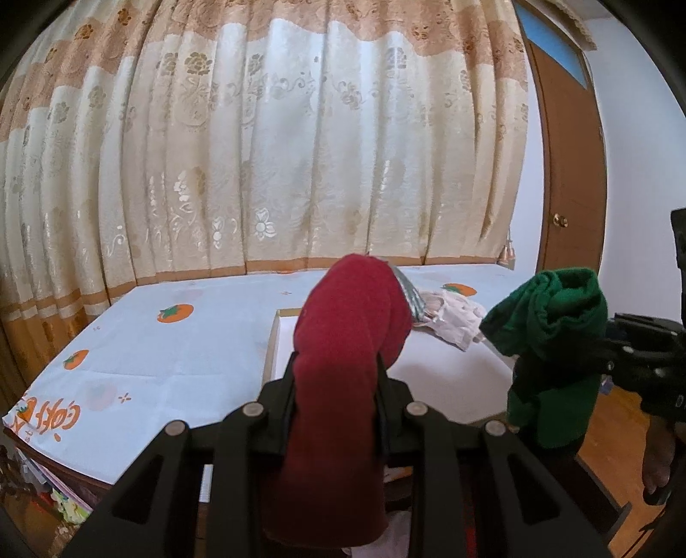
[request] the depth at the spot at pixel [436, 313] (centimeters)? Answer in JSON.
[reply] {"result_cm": 34.6}
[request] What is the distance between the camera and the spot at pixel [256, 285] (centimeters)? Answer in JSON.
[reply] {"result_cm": 58.2}
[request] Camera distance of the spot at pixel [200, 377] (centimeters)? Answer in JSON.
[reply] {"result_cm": 27.4}
